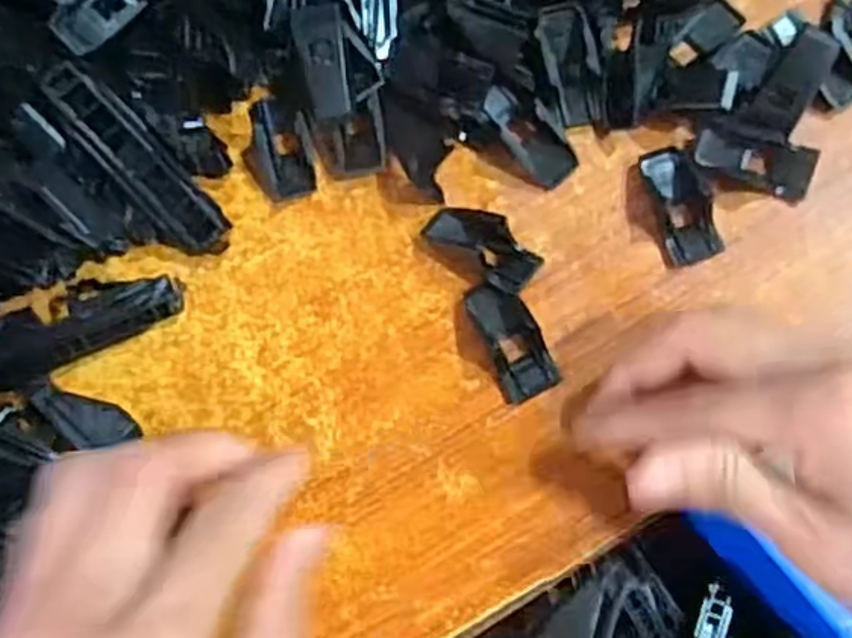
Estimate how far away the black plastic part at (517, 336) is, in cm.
30.8
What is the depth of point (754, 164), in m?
0.31
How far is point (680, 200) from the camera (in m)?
0.32
